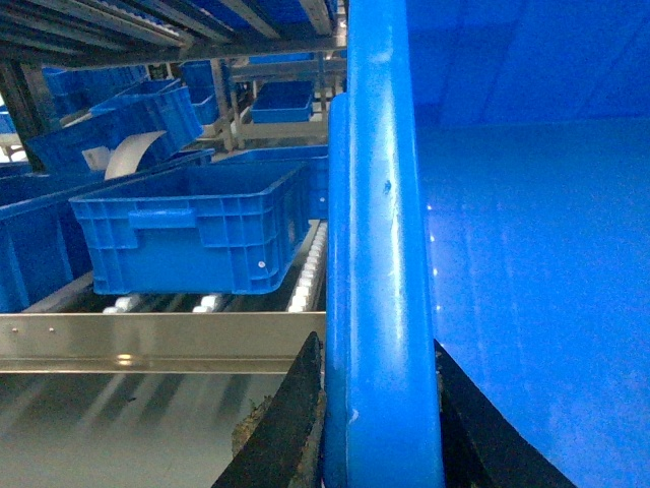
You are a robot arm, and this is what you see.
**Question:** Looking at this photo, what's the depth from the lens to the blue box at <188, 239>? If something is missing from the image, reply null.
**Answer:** The camera sees the blue box at <188, 239> at a depth of 63.1 cm.

